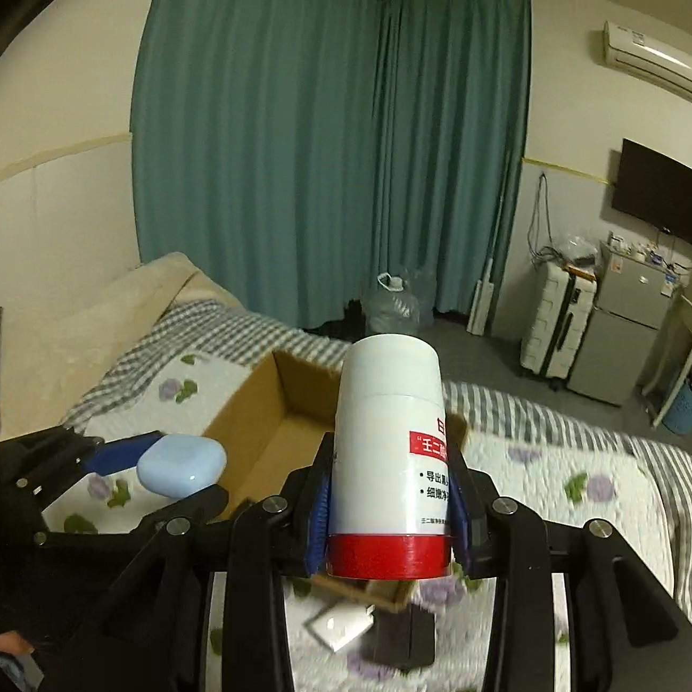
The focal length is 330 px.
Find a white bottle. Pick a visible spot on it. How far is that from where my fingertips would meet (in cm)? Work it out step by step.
Where the fingertips would meet: pixel (391, 448), depth: about 12.9 cm
White bottle: pixel (389, 453), depth: about 8.6 cm
Ahead = object depth - fingertip depth = 8.6 - 12.9 = -4.3 cm
Right of the fingertips: about -0.1 cm
Down from the fingertips: about -1.1 cm
Straight-line distance = sqrt(ahead^2 + right^2 + down^2) = sqrt((-4.3)^2 + (-0.1)^2 + (-1.1)^2) = 4.4 cm
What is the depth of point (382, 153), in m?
1.851
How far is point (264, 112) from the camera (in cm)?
100.8
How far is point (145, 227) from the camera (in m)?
0.792
